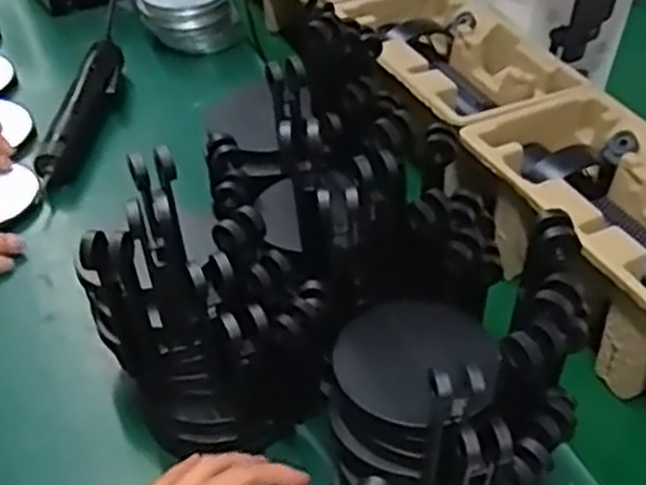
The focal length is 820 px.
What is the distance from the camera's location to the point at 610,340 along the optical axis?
56.1cm

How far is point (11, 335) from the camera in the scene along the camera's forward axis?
2.019ft

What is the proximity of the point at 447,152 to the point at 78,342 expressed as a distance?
29.9cm

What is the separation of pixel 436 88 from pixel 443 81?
0.037 feet

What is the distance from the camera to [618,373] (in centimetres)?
57.1

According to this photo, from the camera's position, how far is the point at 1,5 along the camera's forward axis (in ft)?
3.367

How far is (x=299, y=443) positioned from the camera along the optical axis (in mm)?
540

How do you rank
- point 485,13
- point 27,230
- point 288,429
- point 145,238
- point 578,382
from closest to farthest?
point 145,238 → point 288,429 → point 578,382 → point 27,230 → point 485,13

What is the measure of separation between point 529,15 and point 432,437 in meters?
0.454

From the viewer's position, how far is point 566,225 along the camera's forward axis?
1.381ft

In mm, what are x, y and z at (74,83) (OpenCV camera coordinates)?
(-237, -152, 793)

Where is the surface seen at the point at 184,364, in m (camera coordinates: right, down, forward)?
(-0.087, 0.077, 0.520)

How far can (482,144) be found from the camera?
0.628 m

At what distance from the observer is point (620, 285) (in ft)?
1.715

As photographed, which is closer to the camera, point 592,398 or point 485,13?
point 592,398

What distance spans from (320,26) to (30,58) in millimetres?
470

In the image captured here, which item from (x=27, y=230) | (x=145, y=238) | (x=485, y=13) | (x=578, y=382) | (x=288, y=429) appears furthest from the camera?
(x=485, y=13)

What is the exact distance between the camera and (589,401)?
59.4 centimetres

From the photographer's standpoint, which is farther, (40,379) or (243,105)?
(243,105)

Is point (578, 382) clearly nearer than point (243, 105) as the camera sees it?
Yes

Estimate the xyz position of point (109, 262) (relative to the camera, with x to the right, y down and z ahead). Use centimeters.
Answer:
(-11.4, 1.0, 44.1)

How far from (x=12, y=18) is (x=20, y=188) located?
1.189 ft

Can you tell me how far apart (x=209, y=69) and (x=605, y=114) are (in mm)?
440
